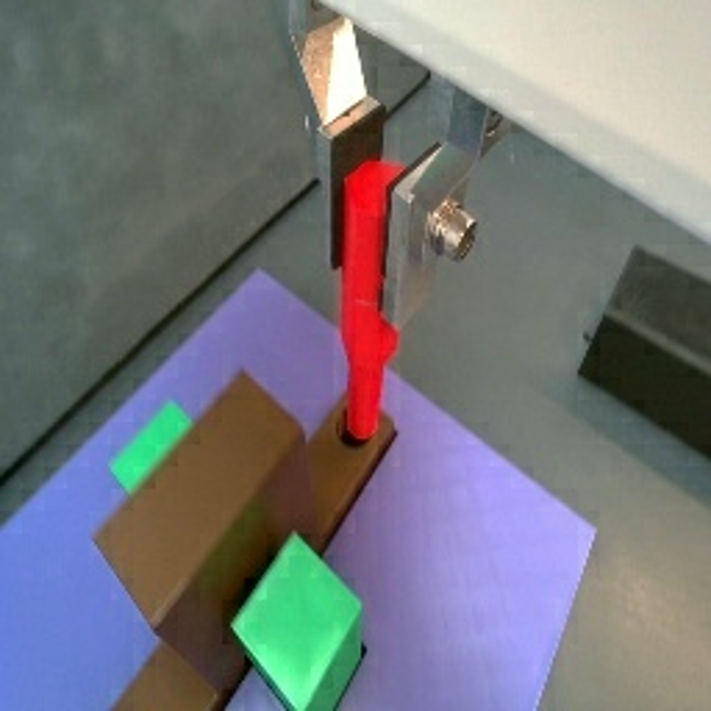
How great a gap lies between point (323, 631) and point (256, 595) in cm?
2.4

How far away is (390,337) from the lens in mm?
161

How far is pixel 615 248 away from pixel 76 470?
427 millimetres

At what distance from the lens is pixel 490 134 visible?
0.096 m

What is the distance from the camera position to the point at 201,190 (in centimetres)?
36.6

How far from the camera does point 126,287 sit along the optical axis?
12.98 inches

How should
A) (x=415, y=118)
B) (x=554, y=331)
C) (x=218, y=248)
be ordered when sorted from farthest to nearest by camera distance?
1. (x=415, y=118)
2. (x=218, y=248)
3. (x=554, y=331)

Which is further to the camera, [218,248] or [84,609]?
[218,248]

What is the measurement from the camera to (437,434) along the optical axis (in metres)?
0.232

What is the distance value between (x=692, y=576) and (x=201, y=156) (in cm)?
40.7

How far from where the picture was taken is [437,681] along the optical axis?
17.6cm

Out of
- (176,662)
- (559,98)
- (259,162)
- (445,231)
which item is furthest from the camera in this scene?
(259,162)

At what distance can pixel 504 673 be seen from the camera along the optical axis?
17.7cm

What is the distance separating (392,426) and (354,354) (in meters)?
0.068

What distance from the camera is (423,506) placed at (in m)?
0.213

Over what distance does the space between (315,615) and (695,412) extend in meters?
0.267

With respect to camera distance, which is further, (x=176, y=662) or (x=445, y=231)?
(x=176, y=662)

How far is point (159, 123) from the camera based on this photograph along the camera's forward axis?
1.142 ft

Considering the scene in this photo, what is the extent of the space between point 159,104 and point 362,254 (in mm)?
294

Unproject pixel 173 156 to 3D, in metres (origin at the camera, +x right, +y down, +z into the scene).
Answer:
(-0.142, -0.124, 0.353)

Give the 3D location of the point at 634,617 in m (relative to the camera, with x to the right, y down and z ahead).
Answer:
(0.157, 0.106, 0.235)

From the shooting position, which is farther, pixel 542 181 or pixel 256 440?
pixel 542 181

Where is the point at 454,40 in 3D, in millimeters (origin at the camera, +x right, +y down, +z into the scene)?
(17, -38, 69)
